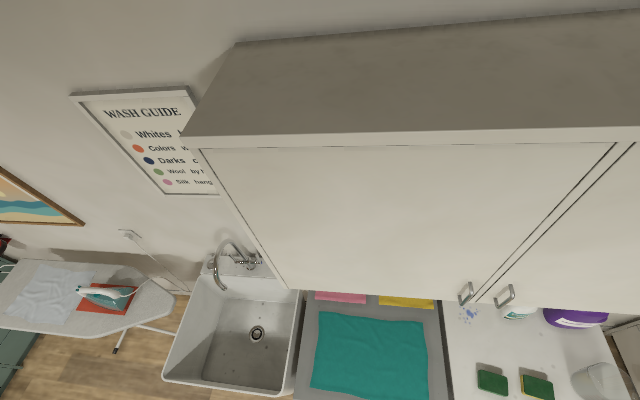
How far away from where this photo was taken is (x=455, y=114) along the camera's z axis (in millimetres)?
386

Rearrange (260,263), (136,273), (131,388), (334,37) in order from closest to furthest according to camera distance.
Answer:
1. (334,37)
2. (260,263)
3. (136,273)
4. (131,388)

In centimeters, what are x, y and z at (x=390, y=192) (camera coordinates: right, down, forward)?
(12.2, -1.3, 49.2)

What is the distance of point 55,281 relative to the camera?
1580mm

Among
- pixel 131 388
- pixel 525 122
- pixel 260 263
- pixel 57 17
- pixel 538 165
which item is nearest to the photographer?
pixel 525 122

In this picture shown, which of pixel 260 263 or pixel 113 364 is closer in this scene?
pixel 260 263

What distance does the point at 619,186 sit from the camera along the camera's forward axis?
418mm

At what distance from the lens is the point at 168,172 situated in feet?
3.301

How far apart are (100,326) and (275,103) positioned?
1578 millimetres

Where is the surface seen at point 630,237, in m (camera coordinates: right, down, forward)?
(0.564, 0.068, 0.515)

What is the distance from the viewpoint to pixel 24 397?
206.8cm

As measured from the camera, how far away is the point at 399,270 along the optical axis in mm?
753

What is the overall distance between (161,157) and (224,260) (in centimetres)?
76.1

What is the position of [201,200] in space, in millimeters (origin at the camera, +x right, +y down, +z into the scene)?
(-482, 2, 1155)

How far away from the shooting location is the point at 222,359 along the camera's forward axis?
1.536 meters

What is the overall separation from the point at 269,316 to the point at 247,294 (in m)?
0.180

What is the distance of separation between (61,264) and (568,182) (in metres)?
2.270

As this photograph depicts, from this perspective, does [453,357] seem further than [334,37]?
Yes

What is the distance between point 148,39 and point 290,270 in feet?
2.215

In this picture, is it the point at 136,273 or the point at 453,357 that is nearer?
the point at 453,357

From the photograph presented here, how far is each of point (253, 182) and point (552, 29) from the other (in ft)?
1.887

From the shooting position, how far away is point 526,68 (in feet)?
1.396

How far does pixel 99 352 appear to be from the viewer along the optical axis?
2.188 m
